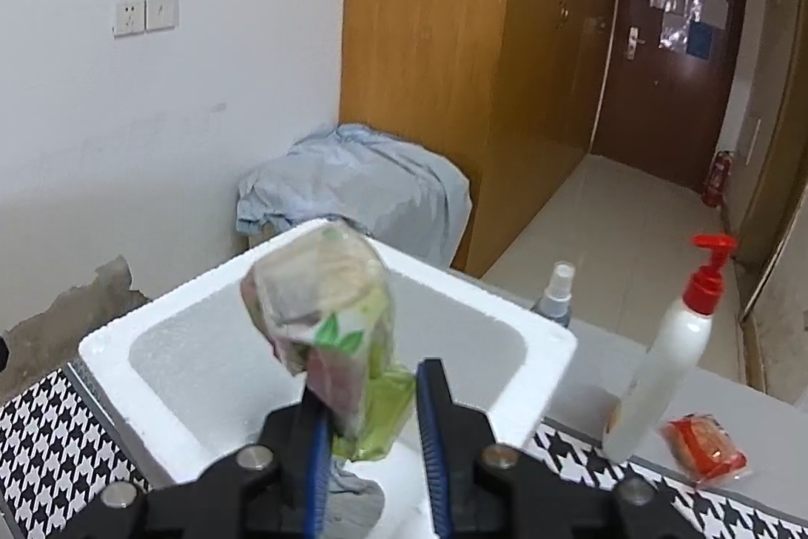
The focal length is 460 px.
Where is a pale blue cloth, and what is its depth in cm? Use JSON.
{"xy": [405, 195], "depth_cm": 125.7}
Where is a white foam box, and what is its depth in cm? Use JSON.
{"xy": [191, 379], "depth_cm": 22.6}
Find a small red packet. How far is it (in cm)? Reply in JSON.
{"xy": [697, 440], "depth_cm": 29.8}
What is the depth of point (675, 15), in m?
2.520
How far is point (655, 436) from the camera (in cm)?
32.8
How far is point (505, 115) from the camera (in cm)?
140.5
